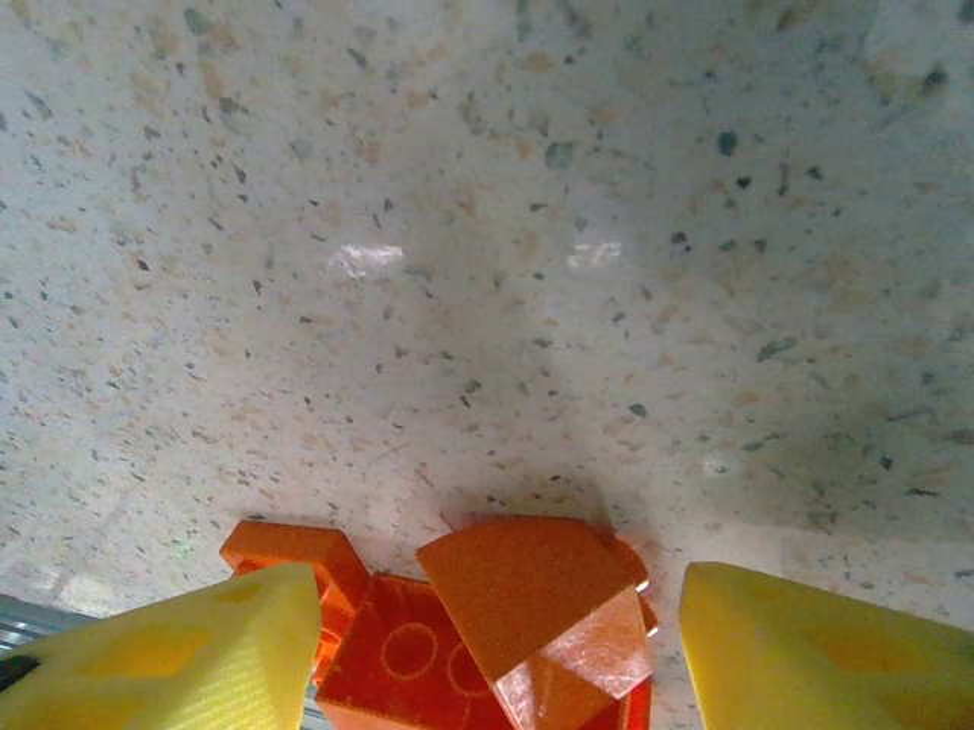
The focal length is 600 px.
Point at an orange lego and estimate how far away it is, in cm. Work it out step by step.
Position in the image: (539, 596)
Opposite edges: (470, 654), (640, 564)
Span in pixels = sqrt((640 - 470)^2 + (654 - 564)^2) = 192 px
True span ≈ 3.3 cm
Depth = focal length * true span / span in pixels = 600 * 3.3 / 192 = 10.3 cm
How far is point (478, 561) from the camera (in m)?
0.110
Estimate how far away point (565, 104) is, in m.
0.064
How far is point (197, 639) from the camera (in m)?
0.069
